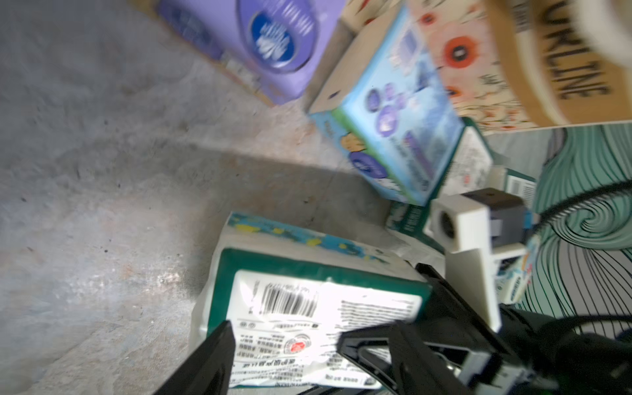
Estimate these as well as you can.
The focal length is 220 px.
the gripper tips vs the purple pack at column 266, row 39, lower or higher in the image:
lower
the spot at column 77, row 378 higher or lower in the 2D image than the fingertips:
lower
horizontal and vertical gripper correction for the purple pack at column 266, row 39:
2.5 cm to the left, then 10.8 cm up
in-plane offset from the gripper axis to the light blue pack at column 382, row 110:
5.5 cm to the right, then 7.0 cm up
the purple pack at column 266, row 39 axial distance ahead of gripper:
8.4 cm
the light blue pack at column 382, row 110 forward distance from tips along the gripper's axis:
11.9 cm
